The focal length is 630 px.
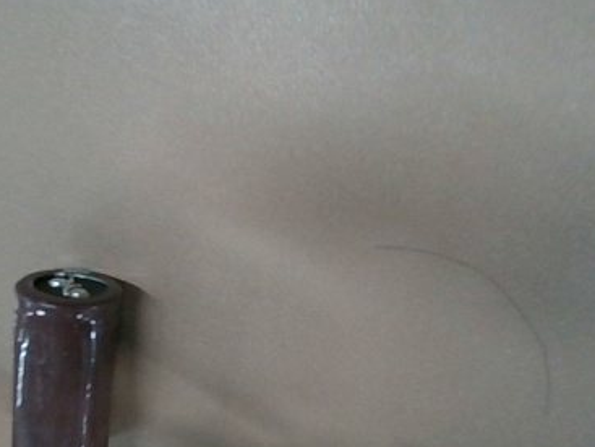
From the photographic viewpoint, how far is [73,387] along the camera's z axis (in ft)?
0.564

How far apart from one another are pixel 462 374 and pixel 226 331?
0.068 metres

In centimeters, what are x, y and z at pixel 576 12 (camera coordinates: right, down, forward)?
(6.3, -4.8, 15.6)

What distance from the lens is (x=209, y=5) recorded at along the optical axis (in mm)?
167

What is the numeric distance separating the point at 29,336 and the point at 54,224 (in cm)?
3.6

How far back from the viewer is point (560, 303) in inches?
6.67

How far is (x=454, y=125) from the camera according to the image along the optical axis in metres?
0.165

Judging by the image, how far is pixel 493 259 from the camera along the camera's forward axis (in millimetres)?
170

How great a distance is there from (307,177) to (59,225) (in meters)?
0.077

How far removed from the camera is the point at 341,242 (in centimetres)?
17.4

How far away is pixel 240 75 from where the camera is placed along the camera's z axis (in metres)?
0.169

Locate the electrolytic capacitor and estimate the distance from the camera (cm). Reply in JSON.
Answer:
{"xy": [65, 379], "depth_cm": 17.1}

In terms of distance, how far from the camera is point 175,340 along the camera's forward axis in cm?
18.7

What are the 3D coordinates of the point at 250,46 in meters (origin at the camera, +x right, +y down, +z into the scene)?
(-0.013, -0.046, 0.168)

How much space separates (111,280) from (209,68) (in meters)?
0.068
